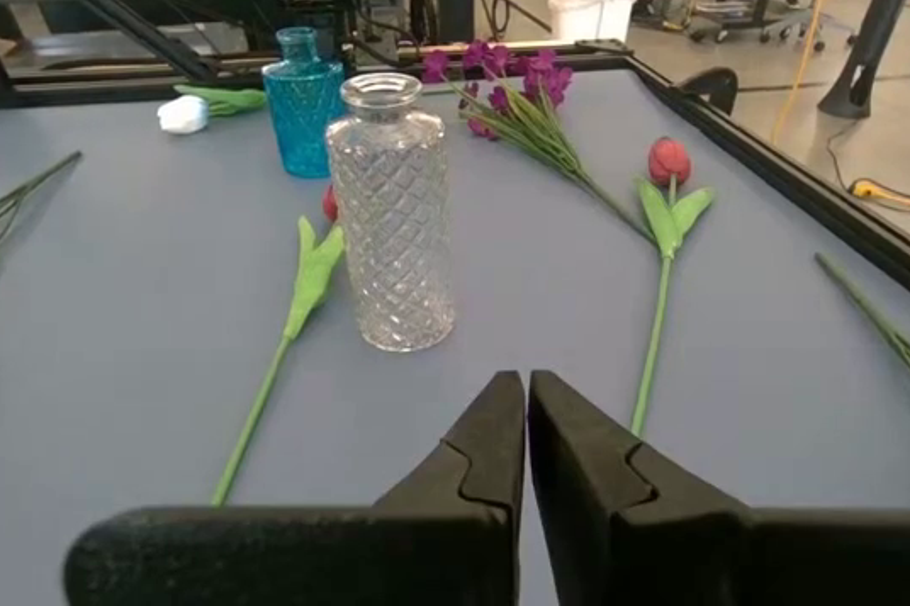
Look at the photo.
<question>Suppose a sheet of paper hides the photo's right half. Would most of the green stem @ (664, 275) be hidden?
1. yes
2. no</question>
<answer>1.</answer>
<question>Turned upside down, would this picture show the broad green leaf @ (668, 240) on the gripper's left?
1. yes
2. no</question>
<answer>1.</answer>
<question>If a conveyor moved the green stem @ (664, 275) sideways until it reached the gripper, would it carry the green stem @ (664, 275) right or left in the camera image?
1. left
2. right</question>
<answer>1.</answer>
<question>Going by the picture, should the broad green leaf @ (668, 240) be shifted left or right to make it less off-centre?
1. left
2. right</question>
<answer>1.</answer>
